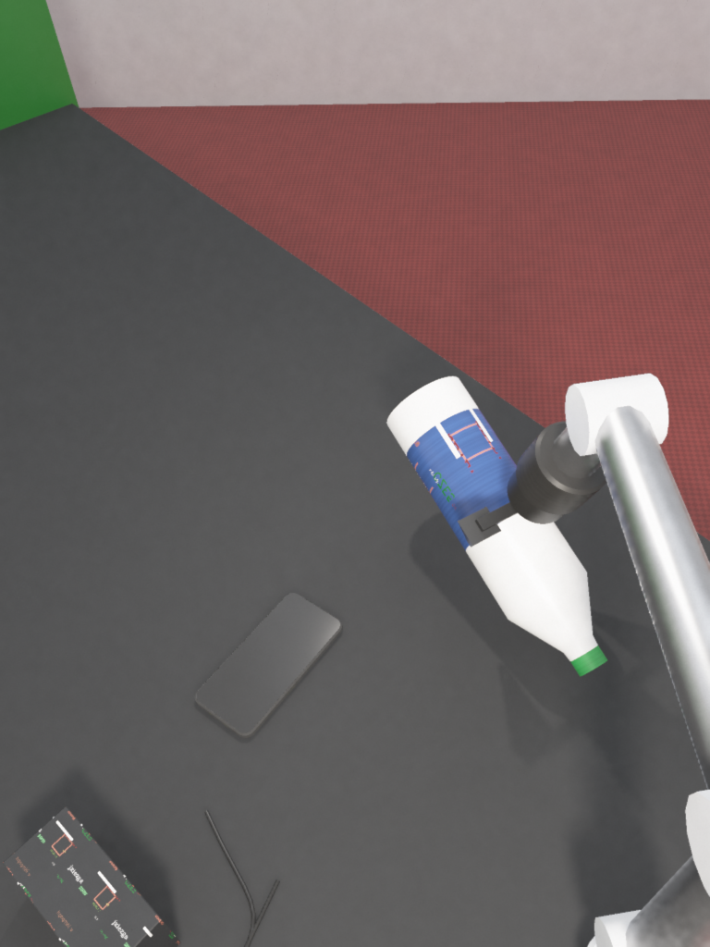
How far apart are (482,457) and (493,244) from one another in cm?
199.0

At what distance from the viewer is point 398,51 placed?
10.518ft

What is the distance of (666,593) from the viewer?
1.549ft

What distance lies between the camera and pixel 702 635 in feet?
1.449

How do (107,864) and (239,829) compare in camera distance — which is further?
(239,829)

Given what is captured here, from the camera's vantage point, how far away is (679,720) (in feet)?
2.611

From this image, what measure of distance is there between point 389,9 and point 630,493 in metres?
3.085

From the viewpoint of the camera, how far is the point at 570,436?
64.3cm

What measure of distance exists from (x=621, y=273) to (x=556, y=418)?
0.664 meters

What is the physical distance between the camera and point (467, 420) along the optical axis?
82.9 centimetres

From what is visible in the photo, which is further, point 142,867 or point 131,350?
point 131,350

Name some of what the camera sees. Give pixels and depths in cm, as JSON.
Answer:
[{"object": "box", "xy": [84, 890], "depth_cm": 66.3}]

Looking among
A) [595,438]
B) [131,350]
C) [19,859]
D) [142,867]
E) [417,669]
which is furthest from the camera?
[131,350]

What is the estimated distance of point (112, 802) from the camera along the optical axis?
0.779 metres

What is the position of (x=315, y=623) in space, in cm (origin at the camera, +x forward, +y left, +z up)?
(88.4, 4.1, -15.7)

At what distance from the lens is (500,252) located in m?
2.617

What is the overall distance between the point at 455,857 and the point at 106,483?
1.974ft

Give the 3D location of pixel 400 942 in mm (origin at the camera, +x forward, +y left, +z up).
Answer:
(686, -37, -381)
